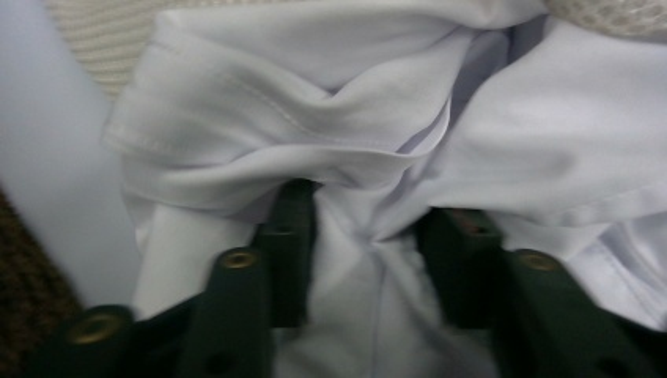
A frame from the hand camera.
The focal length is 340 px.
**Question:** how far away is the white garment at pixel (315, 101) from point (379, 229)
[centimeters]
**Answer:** 3.7 centimeters.

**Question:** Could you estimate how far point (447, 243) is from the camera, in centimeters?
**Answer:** 7.9 centimeters.

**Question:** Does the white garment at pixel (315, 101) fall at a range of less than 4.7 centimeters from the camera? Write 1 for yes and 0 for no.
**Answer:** 0

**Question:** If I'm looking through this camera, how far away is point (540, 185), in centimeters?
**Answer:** 8.2 centimeters.

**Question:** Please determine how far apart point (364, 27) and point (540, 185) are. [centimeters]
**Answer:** 5.7 centimeters.

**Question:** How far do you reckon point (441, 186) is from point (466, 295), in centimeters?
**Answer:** 2.8 centimeters.

